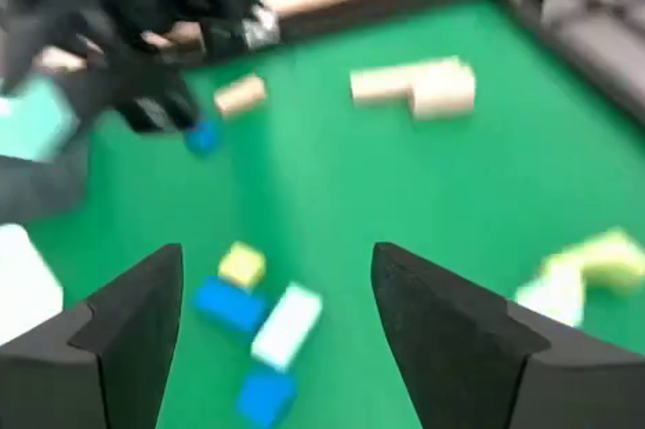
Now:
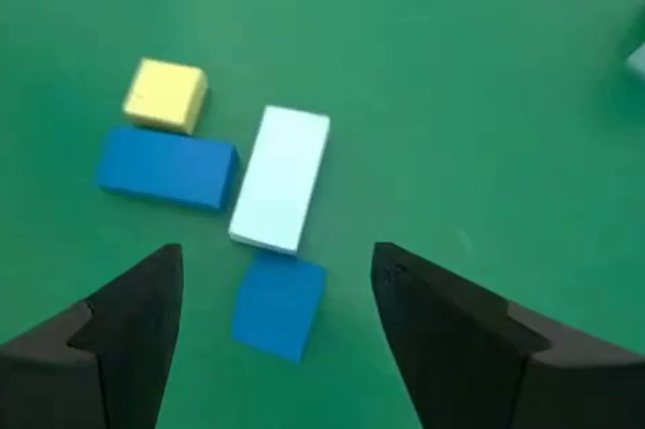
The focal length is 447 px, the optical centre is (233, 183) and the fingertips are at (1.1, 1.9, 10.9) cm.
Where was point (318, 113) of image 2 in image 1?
[316, 292]
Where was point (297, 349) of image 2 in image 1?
[268, 421]
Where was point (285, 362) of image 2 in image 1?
[260, 427]
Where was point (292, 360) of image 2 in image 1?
[263, 427]
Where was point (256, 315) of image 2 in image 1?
[252, 397]
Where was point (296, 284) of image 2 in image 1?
[278, 387]
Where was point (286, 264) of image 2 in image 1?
[277, 375]
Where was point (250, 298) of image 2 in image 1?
[252, 387]
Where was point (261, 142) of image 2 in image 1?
[281, 303]
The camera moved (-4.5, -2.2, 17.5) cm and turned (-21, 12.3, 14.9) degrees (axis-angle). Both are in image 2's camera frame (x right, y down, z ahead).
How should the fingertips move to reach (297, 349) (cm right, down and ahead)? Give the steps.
Match in image 1: (268, 421)
Lens distortion: small
Corrected for the turn = (268, 421) rotated by (21, -12.3, -14.9) degrees = (207, 236)
Parallax in y = 236 − 349 = -113 px
Pixels from centre = 236 − 183 = 53 px
Depth = (focal length × move down − pixels from centre × move ahead) / parallax = (447 × (-2.2) − 53 × 17.5) / (-113) = (-983.4 − 927.5) / (-113) = -1910.9 / (-113) = 16.9 cm
Right of the camera = (x − centre x) × depth / focal length = (297 − 233) × 16.9 / 447 = 2.4 cm
Down from the camera = (y − centre y) × depth / focal length = (349 − 183) × 16.9 / 447 = 6.3 cm
From the fingertips = (right, down, depth) − fingertips = (2.4, 6.3, 16.9) − (1.1, 1.9, 10.9) = (1.3, 4.4, 6.0) cm
Is that point where the fingertips would close? no
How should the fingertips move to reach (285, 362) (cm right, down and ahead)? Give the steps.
Match in image 1: (260, 427)
Lens distortion: small
Corrected for the turn = (260, 427) rotated by (21, -12.3, -14.9) degrees = (201, 243)
Parallax in y = 243 − 362 = -119 px
Pixels from centre = 243 − 183 = 60 px
Depth = (focal length × move down − pixels from centre × move ahead) / parallax = (447 × (-2.2) − 60 × 17.5) / (-119) = (-983.4 − 1050) / (-119) = -2033.4 / (-119) = 17.1 cm
Right of the camera = (x − centre x) × depth / focal length = (285 − 233) × 17.1 / 447 = 2.0 cm
Down from the camera = (y − centre y) × depth / focal length = (362 − 183) × 17.1 / 447 = 6.8 cm
From the fingertips = (right, down, depth) − fingertips = (2.0, 6.8, 17.1) − (1.1, 1.9, 10.9) = (0.9, 4.9, 6.2) cm
Is that point where the fingertips would close? no
